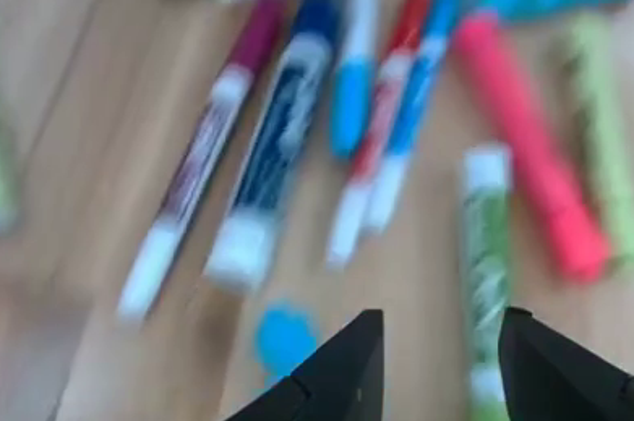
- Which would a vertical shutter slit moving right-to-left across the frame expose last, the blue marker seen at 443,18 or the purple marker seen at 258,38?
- The purple marker
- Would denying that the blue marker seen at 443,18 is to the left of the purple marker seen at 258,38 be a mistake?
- No
